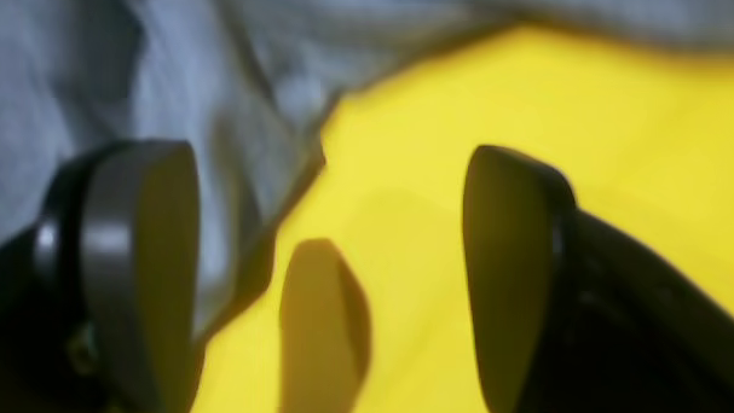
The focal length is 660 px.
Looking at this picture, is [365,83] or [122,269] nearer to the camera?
[122,269]

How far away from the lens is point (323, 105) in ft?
0.58

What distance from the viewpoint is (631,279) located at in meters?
0.08

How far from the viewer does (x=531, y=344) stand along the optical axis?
3.47 inches

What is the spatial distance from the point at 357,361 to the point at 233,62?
0.288 ft

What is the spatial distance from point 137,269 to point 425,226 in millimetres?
95

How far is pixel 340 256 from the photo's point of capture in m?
0.17

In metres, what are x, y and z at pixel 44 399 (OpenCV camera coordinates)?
(-0.039, 0.023, 0.077)

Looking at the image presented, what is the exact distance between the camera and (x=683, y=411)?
0.222ft

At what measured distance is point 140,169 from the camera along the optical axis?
0.09 meters

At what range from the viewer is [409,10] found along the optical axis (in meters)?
0.17

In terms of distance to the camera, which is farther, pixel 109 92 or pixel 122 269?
pixel 109 92

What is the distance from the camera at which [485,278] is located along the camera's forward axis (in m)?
0.11

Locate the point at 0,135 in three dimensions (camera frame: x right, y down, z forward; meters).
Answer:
(-0.114, -0.022, 0.199)

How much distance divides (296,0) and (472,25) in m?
0.05

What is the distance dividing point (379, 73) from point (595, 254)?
0.341 ft

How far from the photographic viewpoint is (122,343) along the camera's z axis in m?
0.09

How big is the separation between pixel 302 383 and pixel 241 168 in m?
0.06

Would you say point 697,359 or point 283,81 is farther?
point 283,81

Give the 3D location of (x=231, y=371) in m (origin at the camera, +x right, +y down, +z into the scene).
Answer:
(-0.037, 0.045, 0.176)

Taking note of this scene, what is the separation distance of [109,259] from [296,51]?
114 mm
